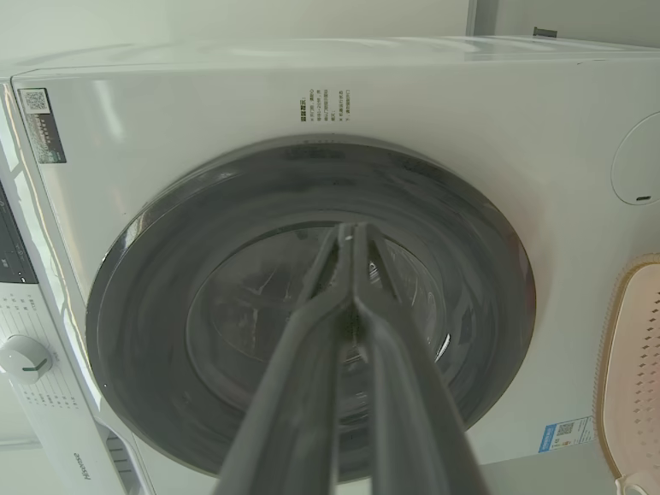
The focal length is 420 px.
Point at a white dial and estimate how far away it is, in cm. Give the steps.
Location: (20, 357)
Opposite edges: (2, 346), (45, 372)
Apparent size = √((45 − 2)² + (372 − 346)²) = 50 px
True size ≈ 5.6 cm
Depth = focal length × true size ÷ apparent size = 420 × 5.6 ÷ 50 = 47.0 cm
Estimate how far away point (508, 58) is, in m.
0.420
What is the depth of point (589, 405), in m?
0.620
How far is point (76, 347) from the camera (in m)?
0.491
